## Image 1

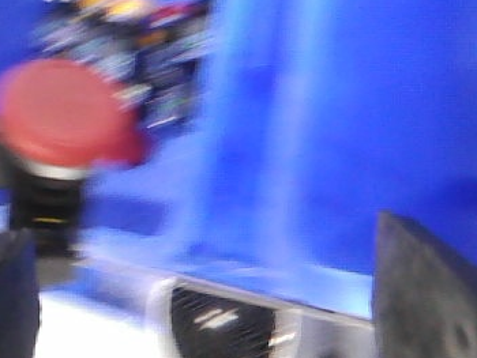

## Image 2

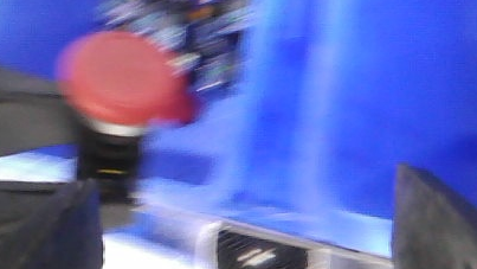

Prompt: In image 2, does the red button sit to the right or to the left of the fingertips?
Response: left

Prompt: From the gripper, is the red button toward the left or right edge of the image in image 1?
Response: left

